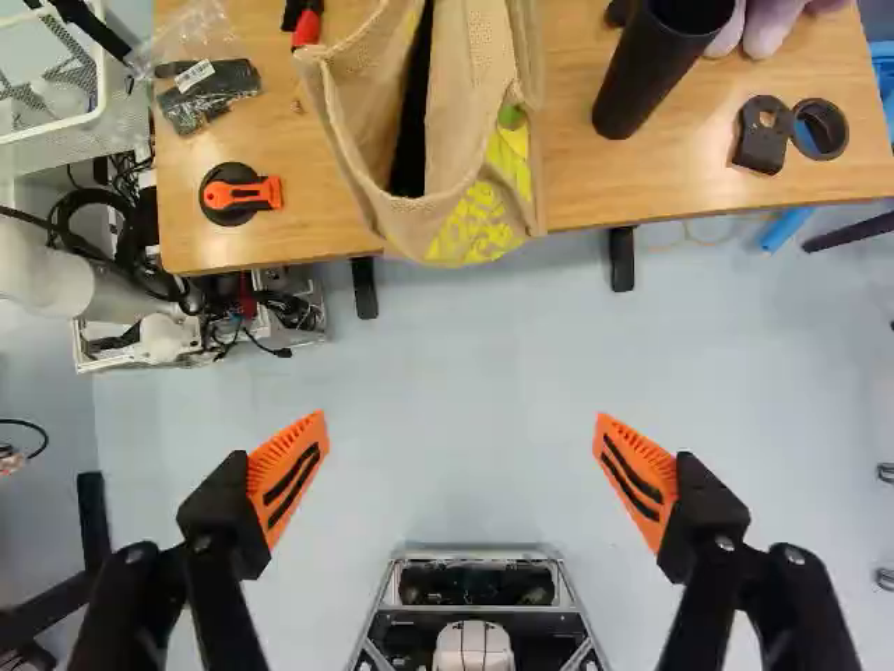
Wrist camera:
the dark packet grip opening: 8.3 cm
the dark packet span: 14.5 cm
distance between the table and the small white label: 54.4 cm
